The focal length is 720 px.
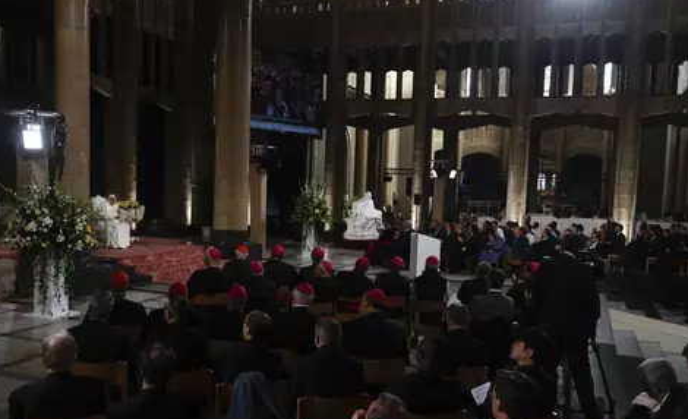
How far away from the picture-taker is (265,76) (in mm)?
23607

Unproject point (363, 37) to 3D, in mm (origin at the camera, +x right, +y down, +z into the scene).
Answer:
(744, -6457, 27300)

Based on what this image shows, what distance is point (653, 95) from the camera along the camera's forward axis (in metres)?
24.4

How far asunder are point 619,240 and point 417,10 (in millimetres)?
12523

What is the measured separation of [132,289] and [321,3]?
1754 cm

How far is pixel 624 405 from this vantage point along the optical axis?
762 cm

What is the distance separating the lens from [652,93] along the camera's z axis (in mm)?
26959

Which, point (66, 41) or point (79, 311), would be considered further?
point (66, 41)

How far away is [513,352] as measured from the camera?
5.31m

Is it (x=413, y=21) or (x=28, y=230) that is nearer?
(x=28, y=230)

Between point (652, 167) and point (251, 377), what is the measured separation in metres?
32.0

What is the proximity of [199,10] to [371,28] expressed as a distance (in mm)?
6321

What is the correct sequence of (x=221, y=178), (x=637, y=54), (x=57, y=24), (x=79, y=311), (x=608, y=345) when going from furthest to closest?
(x=637, y=54)
(x=221, y=178)
(x=57, y=24)
(x=79, y=311)
(x=608, y=345)

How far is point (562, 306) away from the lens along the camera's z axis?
20.9ft

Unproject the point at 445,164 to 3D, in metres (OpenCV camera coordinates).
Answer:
(3.35, -1.46, 23.74)

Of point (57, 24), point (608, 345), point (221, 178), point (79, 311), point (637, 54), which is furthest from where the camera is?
point (637, 54)

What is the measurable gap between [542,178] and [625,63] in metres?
13.5

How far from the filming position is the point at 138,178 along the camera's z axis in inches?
1008

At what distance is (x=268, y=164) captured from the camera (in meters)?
18.5

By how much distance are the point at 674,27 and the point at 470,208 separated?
14.4 metres

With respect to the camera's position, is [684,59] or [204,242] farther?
[684,59]

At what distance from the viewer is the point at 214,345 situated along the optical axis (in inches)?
243

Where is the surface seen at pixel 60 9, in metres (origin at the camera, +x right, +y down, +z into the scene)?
(-5.14, -3.62, 13.21)
